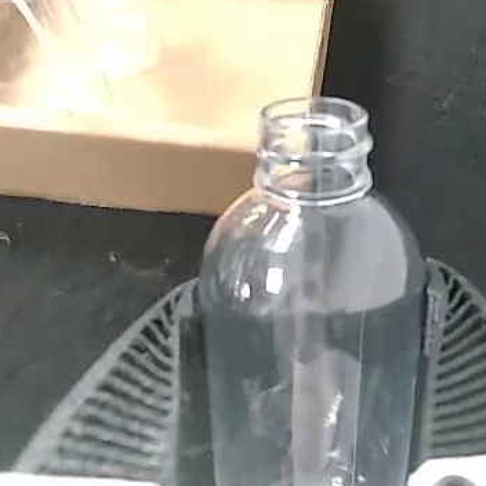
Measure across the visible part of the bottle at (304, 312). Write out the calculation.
Real span ≈ 3.8 cm
Edge pixels: (202, 312), (423, 312)
Apparent span = 423 − 202 = 221 px
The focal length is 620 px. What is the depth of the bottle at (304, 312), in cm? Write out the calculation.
Distance = focal length × real span ÷ apparent span = 620 × 3.8 ÷ 221 = 10.7 cm
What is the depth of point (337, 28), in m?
0.283
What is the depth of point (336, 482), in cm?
10.8
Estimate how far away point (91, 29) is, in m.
0.273
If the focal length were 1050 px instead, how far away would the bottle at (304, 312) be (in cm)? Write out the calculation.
Distance = focal length × real span ÷ apparent span = 1050 × 3.8 ÷ 221 = 18.1 cm
